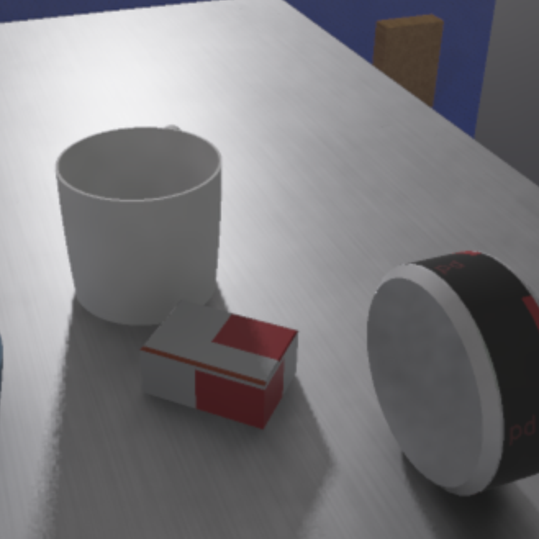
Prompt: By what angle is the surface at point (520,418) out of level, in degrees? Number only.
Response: 73

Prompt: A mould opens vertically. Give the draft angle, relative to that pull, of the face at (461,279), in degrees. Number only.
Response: 90

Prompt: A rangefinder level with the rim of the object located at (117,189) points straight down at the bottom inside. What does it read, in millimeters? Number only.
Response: 67

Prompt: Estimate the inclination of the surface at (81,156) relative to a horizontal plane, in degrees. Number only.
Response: 89

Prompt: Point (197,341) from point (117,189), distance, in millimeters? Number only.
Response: 122

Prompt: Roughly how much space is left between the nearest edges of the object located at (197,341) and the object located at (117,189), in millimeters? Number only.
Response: 15

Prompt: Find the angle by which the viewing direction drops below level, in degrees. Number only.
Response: 34

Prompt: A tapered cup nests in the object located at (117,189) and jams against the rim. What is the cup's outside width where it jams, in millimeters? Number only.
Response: 76

